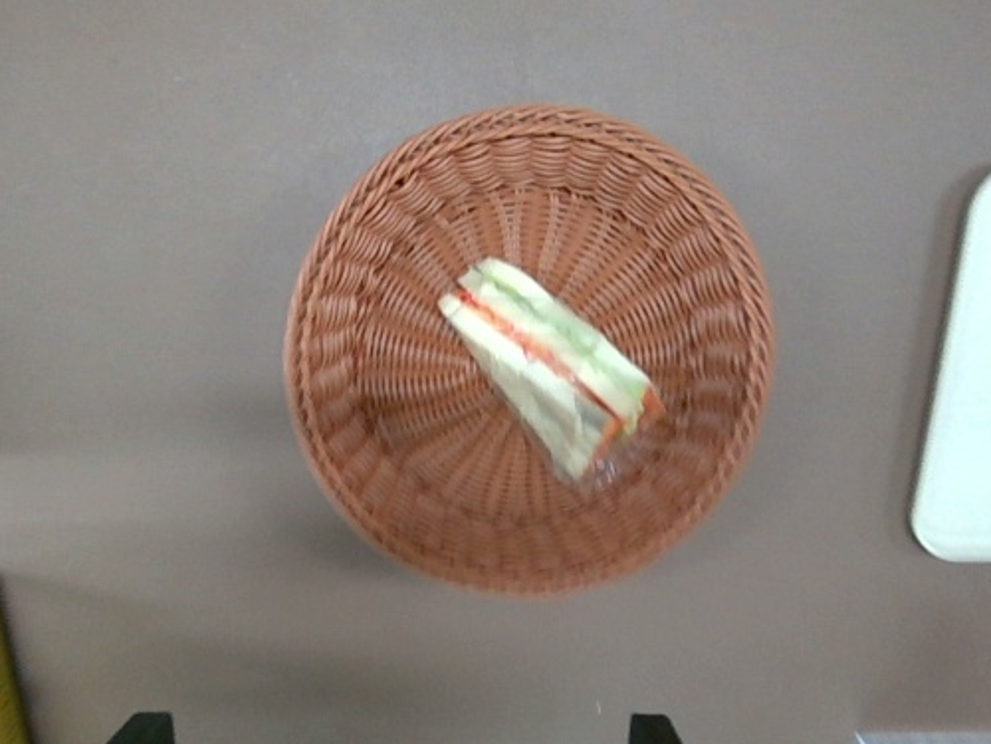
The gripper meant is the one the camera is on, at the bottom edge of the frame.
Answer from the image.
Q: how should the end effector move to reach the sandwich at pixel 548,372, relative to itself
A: 2.3 in right, 2.6 in up, 10.9 in forward
